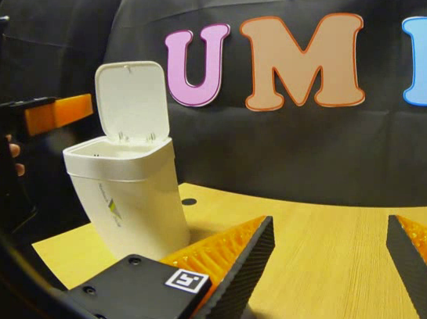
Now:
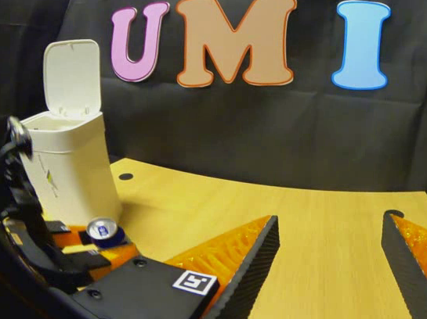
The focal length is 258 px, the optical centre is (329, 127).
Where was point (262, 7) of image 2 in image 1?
[329, 27]
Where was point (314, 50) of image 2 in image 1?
[384, 68]
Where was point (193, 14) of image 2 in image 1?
[258, 36]
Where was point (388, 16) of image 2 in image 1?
out of view
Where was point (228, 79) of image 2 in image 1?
[299, 101]
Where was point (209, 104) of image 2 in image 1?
[279, 127]
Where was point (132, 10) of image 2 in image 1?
[188, 33]
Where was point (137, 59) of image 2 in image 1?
[198, 84]
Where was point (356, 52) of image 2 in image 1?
[424, 69]
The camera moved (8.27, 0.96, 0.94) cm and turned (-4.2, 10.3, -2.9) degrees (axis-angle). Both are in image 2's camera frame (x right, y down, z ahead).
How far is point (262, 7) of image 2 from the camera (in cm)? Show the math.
Same point in image 1: (329, 27)
Lens distortion: too large to triangulate
Estimated depth: about 63.1 cm
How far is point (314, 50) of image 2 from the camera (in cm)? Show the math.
Same point in image 1: (384, 68)
Lens distortion: too large to triangulate
Estimated depth: about 66.5 cm
